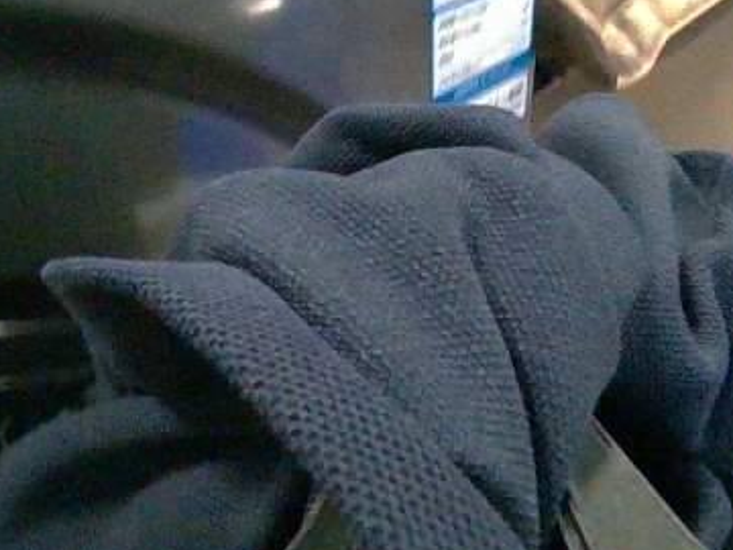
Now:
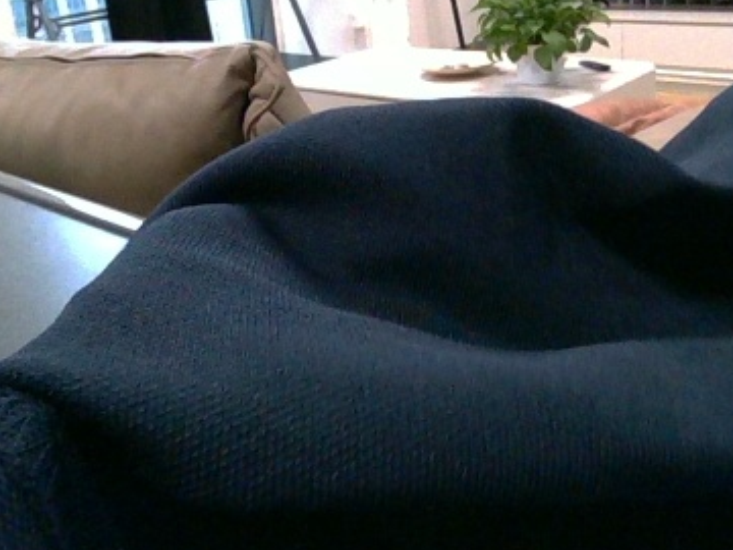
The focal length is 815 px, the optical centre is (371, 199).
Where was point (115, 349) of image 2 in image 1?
on the gripper
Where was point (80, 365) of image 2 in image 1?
on the gripper
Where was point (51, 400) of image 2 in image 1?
on the gripper
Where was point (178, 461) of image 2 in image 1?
moved
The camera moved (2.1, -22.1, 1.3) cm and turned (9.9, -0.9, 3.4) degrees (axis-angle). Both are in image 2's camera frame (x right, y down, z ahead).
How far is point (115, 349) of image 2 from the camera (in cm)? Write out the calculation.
In image 1: it moves with the camera, so can't triangulate
Depth ≈ 7.8 cm
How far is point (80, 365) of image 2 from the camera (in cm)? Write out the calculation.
In image 1: it moves with the camera, so can't triangulate
Depth ≈ 7.4 cm
